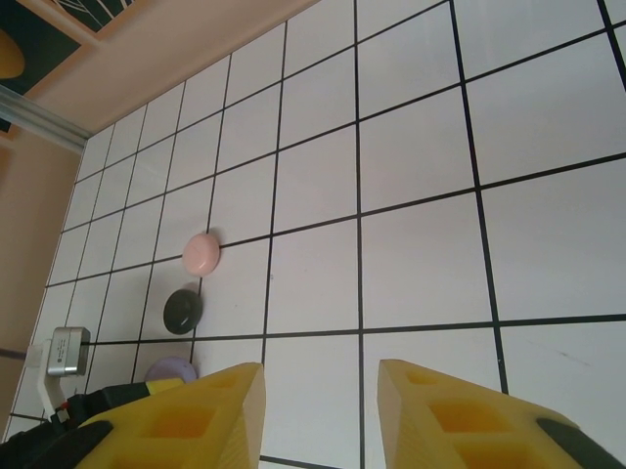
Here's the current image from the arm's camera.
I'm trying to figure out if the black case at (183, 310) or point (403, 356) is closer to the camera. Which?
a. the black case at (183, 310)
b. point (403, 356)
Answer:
b
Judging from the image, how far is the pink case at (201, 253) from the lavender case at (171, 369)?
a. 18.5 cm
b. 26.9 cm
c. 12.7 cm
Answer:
c
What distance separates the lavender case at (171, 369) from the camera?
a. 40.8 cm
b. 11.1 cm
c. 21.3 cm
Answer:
a
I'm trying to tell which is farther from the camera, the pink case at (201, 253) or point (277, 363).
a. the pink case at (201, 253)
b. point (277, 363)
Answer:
a
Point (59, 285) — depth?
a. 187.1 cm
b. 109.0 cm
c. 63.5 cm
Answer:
c
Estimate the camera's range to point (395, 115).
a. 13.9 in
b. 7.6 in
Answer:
a
